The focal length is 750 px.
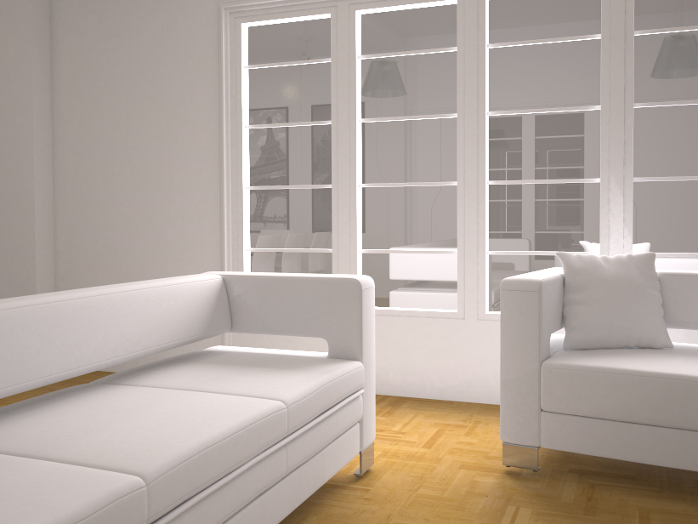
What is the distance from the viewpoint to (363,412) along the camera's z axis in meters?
3.17

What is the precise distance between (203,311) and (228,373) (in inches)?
16.9

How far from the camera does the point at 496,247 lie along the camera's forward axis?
444 cm

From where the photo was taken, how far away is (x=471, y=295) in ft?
14.6

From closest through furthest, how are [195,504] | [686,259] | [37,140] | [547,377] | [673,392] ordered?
1. [195,504]
2. [673,392]
3. [547,377]
4. [686,259]
5. [37,140]

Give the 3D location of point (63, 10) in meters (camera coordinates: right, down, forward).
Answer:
(-2.07, -1.82, 5.39)

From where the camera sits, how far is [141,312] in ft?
9.02

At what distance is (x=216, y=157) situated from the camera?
5012mm

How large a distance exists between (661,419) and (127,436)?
2026mm

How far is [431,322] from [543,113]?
1.38 meters

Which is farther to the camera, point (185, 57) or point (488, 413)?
point (185, 57)

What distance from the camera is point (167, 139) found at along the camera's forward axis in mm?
5139

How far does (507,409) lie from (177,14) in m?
3.45

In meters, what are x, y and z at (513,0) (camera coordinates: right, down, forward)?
(0.95, -1.51, 4.32)

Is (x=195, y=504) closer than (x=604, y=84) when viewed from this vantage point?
Yes

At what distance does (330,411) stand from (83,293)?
968mm

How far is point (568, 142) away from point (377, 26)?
1365 millimetres

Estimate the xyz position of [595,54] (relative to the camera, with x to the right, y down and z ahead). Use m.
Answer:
(1.37, -1.15, 4.18)

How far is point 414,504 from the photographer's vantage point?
2.93m

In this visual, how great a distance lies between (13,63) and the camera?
211 inches

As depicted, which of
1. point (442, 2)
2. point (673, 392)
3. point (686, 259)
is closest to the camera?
point (673, 392)

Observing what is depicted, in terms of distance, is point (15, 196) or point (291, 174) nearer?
point (291, 174)

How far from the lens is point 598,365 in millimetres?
3070
